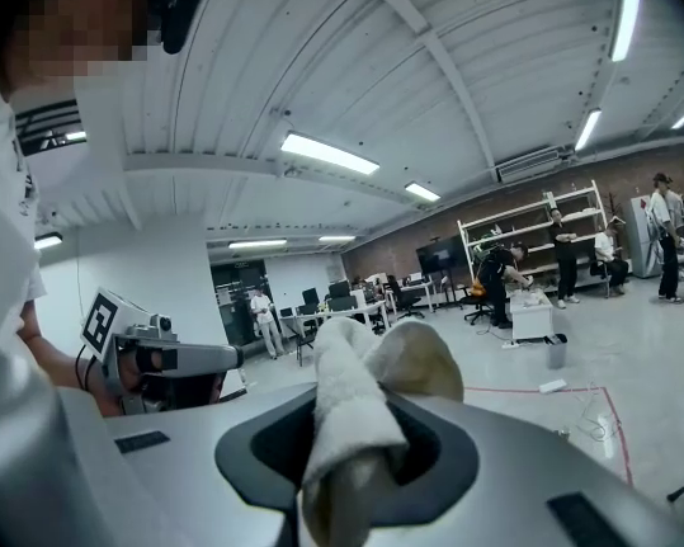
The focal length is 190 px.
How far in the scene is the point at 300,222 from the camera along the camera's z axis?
4.287 m

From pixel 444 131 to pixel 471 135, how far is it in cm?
49.6

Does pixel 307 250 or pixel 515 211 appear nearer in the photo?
pixel 515 211

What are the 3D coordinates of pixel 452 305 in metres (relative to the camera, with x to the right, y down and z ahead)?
(2.839, 0.786, 4.416)

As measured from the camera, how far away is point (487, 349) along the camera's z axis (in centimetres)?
185.0

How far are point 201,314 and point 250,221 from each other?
6.482ft

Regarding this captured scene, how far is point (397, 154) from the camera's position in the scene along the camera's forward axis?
2535 mm

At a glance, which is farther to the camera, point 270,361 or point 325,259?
point 325,259

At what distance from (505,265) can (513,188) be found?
2.578 meters

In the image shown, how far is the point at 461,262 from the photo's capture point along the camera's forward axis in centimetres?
395.3

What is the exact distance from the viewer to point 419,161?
2.784 m

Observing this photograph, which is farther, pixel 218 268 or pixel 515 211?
pixel 218 268

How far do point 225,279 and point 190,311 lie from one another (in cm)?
272.1

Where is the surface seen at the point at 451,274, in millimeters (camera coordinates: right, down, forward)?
(2672, -2, 4276)

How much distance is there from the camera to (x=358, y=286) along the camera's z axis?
11.109 ft

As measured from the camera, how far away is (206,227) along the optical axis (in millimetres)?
3152

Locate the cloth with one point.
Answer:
[353,428]

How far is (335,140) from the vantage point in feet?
6.764
